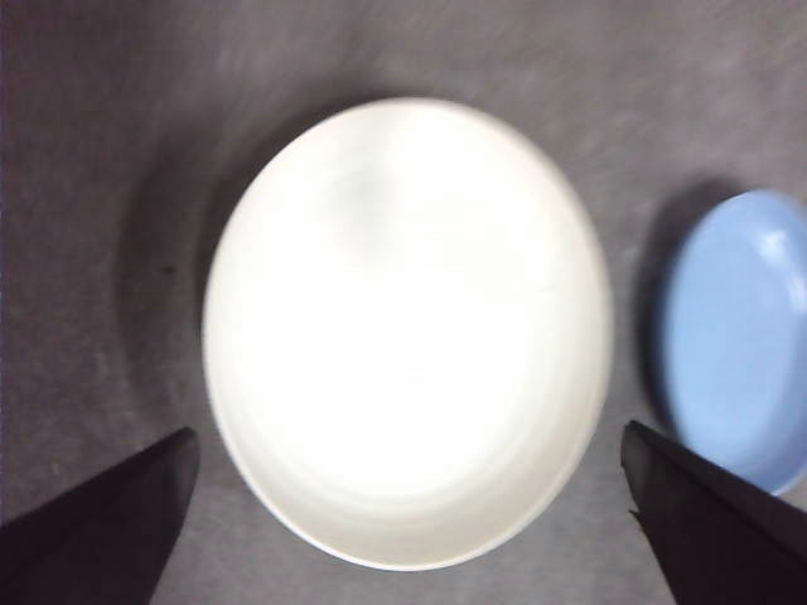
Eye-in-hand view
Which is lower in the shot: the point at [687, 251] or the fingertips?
the fingertips
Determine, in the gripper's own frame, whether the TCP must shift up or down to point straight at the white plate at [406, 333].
down
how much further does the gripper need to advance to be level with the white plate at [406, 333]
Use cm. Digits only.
14.8
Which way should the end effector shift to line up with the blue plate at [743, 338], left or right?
right
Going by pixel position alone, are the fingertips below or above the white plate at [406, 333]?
below
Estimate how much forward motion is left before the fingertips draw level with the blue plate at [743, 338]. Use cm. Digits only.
25.3
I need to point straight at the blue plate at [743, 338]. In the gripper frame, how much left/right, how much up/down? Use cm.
right: 22.3, down: 8.8
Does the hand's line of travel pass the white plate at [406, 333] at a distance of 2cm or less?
no
